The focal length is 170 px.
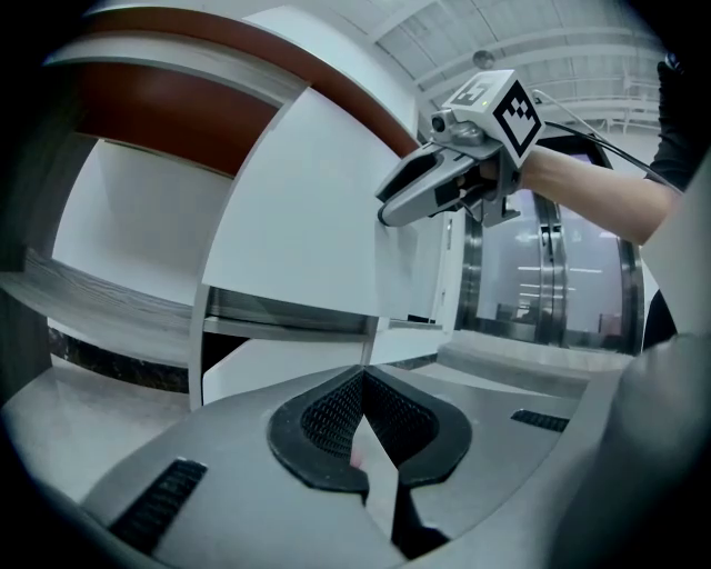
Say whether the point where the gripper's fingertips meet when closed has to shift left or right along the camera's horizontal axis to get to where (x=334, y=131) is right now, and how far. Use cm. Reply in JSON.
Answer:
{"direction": "left", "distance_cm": 3.9}

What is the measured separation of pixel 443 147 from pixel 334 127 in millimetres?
133

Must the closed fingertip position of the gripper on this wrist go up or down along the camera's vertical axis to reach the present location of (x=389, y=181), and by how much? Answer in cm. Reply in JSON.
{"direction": "up", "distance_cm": 16.2}

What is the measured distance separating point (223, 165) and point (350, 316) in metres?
0.414

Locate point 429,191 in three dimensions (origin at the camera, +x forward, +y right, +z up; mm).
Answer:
(129, 59, 77)

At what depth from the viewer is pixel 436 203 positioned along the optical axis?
0.139 metres

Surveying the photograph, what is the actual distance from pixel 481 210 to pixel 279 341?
10.36 inches

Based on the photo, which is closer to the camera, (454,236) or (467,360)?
(467,360)

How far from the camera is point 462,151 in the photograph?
4.59 inches

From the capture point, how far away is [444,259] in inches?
62.05

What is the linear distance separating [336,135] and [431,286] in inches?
68.20

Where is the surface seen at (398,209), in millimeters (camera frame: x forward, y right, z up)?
(144, 34, 65)

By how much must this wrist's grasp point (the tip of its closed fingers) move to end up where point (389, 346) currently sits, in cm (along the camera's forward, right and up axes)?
(82.2, 16.0, -32.5)

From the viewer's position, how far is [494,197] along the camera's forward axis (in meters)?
0.135

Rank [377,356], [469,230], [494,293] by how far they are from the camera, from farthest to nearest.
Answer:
1. [469,230]
2. [494,293]
3. [377,356]

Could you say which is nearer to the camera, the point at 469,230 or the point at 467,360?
the point at 467,360

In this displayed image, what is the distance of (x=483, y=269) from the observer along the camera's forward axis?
5.122ft

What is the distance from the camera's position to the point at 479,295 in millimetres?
1548

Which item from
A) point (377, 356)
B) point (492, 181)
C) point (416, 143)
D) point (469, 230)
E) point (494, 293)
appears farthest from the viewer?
point (469, 230)

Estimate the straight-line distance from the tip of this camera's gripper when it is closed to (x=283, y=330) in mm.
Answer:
100

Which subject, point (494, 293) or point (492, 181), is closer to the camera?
point (492, 181)

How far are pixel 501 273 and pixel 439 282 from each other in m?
0.678

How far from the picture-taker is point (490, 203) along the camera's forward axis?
0.494 feet

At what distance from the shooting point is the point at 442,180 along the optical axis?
0.397 ft

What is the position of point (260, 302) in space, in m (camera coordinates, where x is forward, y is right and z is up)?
(0.152, -0.099, -0.022)

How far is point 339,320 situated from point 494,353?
155.7cm

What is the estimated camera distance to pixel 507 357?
101.7cm
